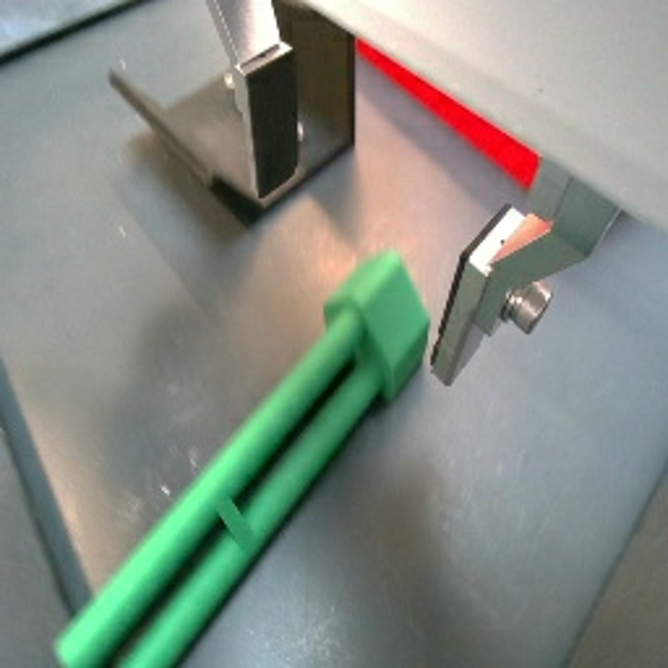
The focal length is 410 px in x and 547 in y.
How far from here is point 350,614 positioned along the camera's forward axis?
5.54 inches

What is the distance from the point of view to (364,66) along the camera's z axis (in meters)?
0.32

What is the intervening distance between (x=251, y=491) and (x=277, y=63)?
0.11 metres

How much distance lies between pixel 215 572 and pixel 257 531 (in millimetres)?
17

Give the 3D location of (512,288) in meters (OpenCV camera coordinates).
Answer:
(0.047, -0.009, 0.103)

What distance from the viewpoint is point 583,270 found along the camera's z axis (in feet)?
0.69

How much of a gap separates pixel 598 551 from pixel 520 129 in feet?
0.44

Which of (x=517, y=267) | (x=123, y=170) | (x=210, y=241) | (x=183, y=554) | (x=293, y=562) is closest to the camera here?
(x=517, y=267)

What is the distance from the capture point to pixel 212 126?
0.28 m

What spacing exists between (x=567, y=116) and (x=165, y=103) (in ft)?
1.04

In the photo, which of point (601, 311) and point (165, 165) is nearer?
point (601, 311)

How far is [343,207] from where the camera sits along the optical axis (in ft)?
0.79

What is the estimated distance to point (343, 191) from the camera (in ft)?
0.82

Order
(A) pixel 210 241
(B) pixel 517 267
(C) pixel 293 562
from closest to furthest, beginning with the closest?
(B) pixel 517 267, (C) pixel 293 562, (A) pixel 210 241

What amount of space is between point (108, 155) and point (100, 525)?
0.668 ft

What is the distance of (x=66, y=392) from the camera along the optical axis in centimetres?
19.0

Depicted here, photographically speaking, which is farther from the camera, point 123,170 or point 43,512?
point 123,170

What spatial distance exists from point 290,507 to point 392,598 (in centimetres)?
4.5

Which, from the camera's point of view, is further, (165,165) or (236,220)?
(165,165)

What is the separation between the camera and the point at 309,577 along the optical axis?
147 millimetres

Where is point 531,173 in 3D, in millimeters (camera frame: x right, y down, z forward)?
(118, -71, 234)

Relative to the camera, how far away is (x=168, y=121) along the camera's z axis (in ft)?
0.76

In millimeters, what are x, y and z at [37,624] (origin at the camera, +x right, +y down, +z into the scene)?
(-92, 69, 129)
